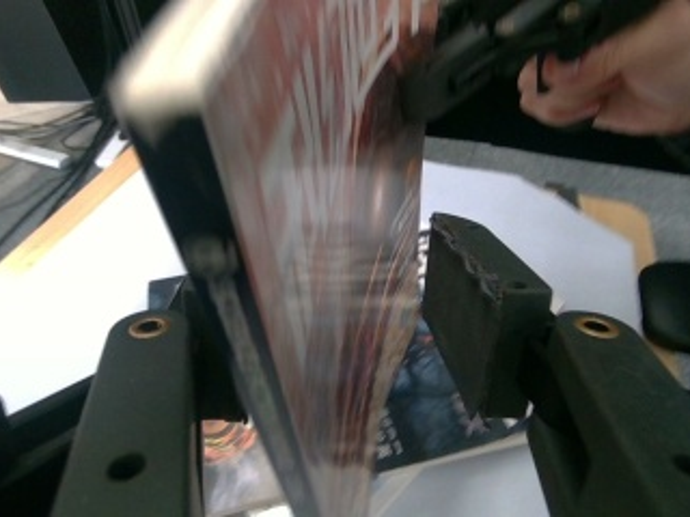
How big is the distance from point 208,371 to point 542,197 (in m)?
0.463

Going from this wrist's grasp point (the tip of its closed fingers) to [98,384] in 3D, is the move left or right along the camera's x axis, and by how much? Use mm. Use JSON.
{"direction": "left", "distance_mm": 35}

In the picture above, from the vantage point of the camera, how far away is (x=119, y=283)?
399mm

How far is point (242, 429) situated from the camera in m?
0.282

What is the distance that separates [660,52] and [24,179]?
6.351 ft

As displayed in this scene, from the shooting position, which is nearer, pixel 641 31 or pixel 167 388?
pixel 167 388

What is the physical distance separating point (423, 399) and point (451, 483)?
2.02 inches

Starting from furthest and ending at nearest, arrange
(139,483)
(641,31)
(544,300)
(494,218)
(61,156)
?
(61,156), (494,218), (641,31), (544,300), (139,483)

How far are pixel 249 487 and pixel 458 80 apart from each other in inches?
9.22

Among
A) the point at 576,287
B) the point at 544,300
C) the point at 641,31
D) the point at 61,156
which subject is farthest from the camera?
the point at 61,156

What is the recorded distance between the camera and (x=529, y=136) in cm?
66.6

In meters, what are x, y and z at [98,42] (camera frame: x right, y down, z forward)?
(-0.860, -0.756, 1.568)

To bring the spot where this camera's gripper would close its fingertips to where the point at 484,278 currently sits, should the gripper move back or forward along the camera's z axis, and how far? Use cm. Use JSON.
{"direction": "back", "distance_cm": 2.6}

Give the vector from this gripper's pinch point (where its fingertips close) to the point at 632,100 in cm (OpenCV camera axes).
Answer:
(12.7, -7.4, 10.7)

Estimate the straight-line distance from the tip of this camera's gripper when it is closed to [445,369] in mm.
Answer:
222

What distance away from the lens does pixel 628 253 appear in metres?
0.423

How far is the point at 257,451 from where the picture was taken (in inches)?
10.75

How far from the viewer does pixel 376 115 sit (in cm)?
14.5

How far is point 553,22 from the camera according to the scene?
179 millimetres

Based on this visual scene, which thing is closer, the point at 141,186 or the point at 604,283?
the point at 604,283

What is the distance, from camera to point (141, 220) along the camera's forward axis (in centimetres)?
45.6

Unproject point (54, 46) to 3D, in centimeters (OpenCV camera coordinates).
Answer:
(-98.1, -71.9, 151.1)

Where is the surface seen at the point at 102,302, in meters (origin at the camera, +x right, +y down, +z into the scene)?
(-0.206, 0.038, 0.384)

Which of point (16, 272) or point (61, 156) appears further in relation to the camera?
point (61, 156)

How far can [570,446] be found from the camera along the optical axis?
7.0cm

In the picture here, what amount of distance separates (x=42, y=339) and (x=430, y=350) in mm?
302

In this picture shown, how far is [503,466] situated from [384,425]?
0.080 metres
